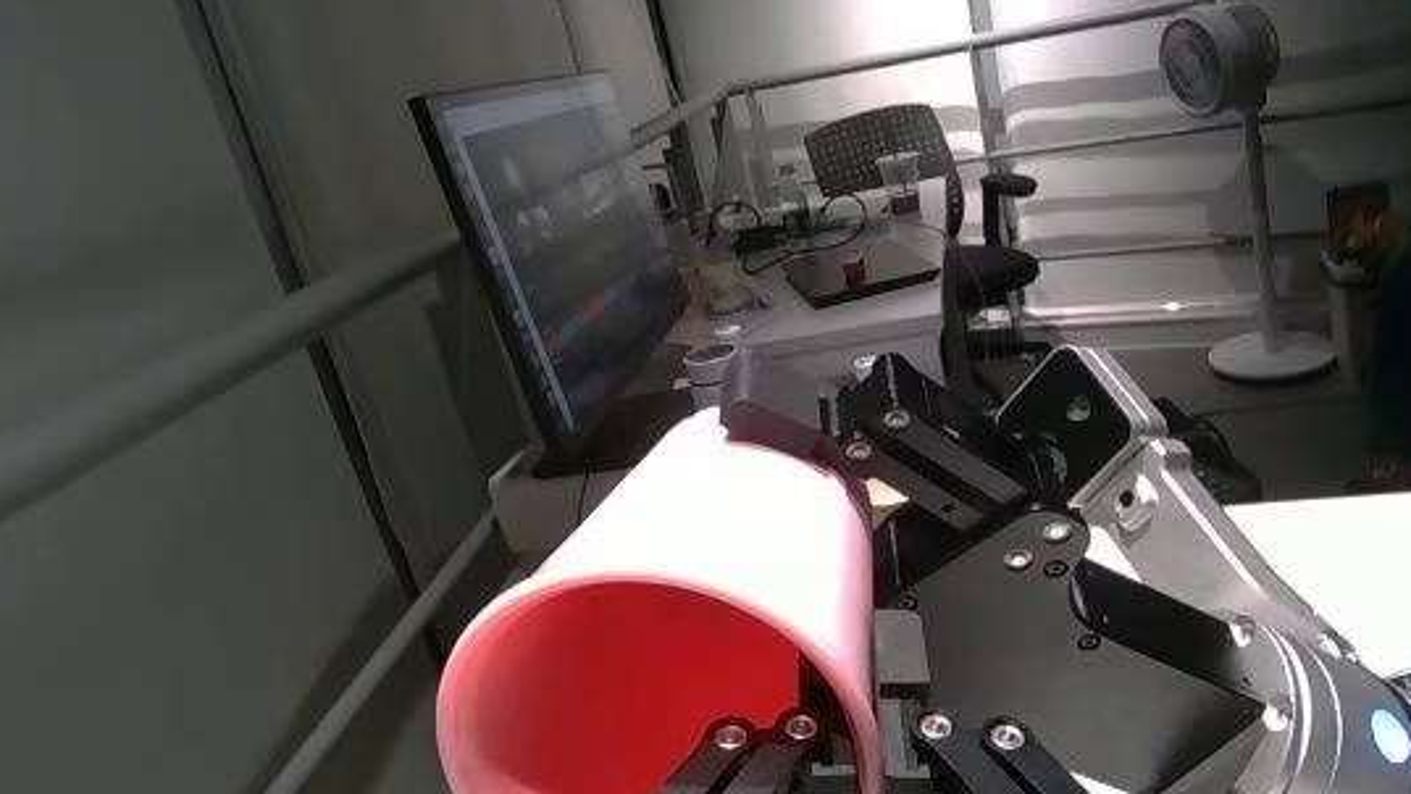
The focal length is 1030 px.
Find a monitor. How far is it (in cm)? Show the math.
Position in the image: (547, 193)
Opposite edges: (506, 85), (624, 386)
Size in pixels = sqrt((624 - 506)^2 + (386 - 85)^2) = 323 px
True size: about 36.0 cm
Distance from the camera = focal length * true size / size in pixels = 1030 * 36.0 / 323 = 114.8 cm
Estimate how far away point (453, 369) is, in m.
1.313
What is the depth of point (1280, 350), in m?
2.927
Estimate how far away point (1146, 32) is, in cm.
294.0
